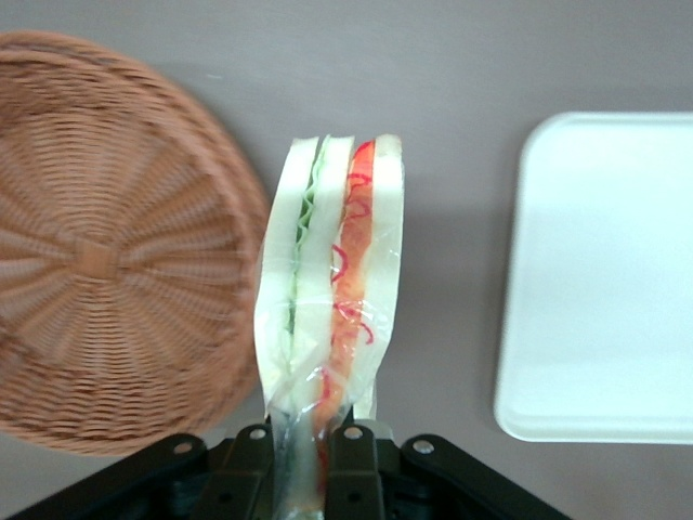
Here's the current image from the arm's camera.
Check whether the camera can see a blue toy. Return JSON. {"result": false}
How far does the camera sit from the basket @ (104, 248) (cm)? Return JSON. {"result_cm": 32.0}
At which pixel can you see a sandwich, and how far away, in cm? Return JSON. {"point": [329, 282], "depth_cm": 14.3}
